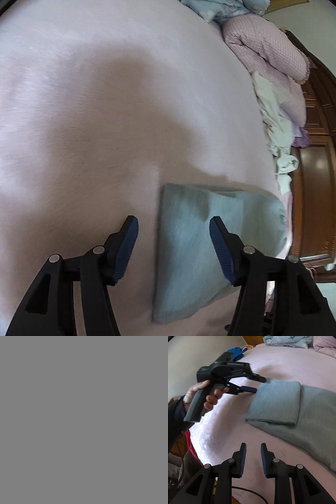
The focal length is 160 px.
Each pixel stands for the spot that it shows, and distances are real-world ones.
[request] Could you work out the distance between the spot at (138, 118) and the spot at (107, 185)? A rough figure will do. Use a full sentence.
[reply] The spot at (138, 118) and the spot at (107, 185) sit about 6 centimetres from each other.
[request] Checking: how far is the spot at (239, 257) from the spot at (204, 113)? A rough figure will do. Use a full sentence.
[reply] distance from the spot at (239, 257) to the spot at (204, 113) is roughly 16 centimetres
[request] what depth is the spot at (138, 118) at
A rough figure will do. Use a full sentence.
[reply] The z-distance from the camera to the spot at (138, 118) is 12 centimetres.
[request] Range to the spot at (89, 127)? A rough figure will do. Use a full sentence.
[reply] The distance from the camera to the spot at (89, 127) comes out to 10 centimetres.
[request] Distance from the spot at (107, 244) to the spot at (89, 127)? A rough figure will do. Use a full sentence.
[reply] The spot at (107, 244) lies at a distance from the spot at (89, 127) of about 8 centimetres.
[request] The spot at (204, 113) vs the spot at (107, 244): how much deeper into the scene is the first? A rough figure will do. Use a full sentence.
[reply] How much farther the spot at (204, 113) is than the spot at (107, 244) from the camera: 11 centimetres.
